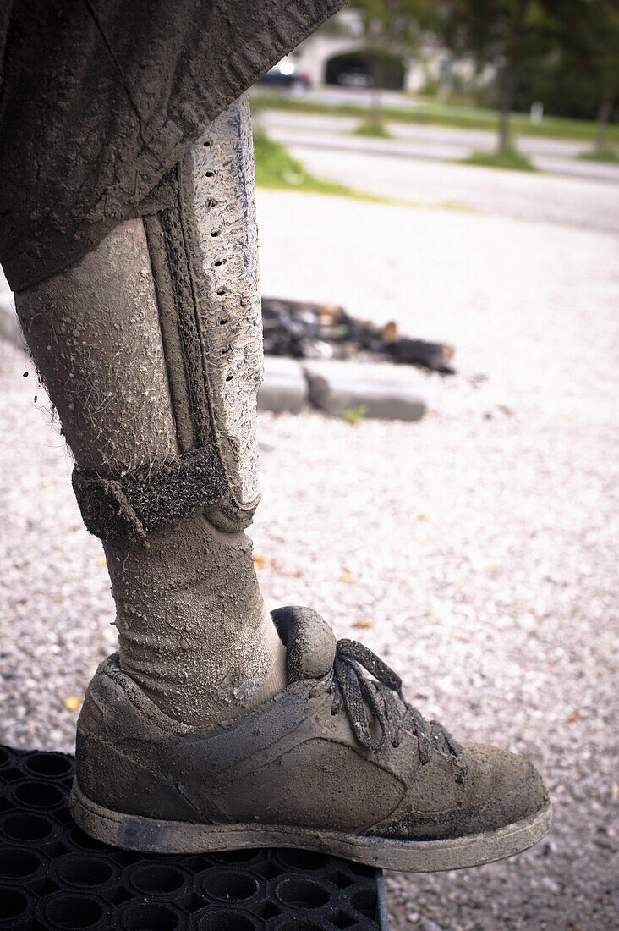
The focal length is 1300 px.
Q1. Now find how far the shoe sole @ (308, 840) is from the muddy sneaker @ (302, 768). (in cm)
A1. It's about 5.9 cm.

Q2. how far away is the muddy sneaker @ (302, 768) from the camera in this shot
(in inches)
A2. I'd say 34.4 in.

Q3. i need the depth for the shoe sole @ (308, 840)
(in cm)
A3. It's 89.5 cm away.

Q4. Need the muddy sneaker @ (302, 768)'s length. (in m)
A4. Roughly 0.317 m.

